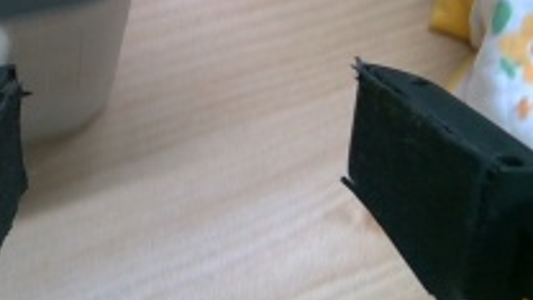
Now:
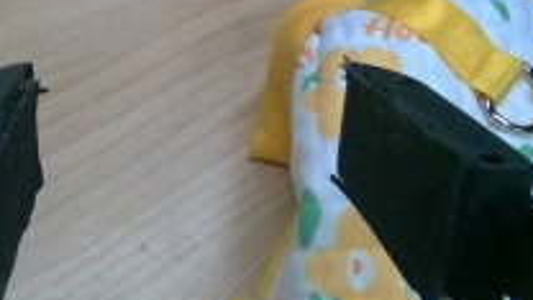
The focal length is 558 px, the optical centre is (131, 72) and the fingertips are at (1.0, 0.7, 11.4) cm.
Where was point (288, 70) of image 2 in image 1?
out of view
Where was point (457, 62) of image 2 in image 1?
out of view
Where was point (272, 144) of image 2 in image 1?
[449, 19]
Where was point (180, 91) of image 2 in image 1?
out of view
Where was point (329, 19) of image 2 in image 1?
out of view
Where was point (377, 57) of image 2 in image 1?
out of view
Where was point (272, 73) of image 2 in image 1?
out of view
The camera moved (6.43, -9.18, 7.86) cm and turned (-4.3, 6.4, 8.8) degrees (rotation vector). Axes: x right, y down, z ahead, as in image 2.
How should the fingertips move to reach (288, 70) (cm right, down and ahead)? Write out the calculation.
Same point in image 1: out of view, so can't triangulate
Estimated depth ≈ 18.5 cm
Right of the camera = (x − centre x) × depth ÷ focal length = (288 − 131) × 18.5 ÷ 558 = 5.2 cm
Down from the camera = (y − centre y) × depth ÷ focal length = (70 − 72) × 18.5 ÷ 558 = -0.1 cm
Offset = (right, down, depth) − fingertips = (5.2, -0.1, 18.5) − (1.0, 0.7, 11.4) = (4.2, -0.8, 7.1) cm
If I closed now, would that point be between the fingertips? no
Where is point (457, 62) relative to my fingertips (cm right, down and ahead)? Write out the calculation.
Same point in image 1: out of view, so can't triangulate
Estimated depth ≈ 15.9 cm
Right of the camera = (x − centre x) × depth ÷ focal length = (457 − 131) × 15.9 ÷ 558 = 9.3 cm
Down from the camera = (y − centre y) × depth ÷ focal length = (62 − 72) × 15.9 ÷ 558 = -0.3 cm
Offset = (right, down, depth) − fingertips = (9.3, -0.3, 15.9) − (1.0, 0.7, 11.4) = (8.3, -1.0, 4.5) cm
If I closed now, would that point be between the fingertips? no
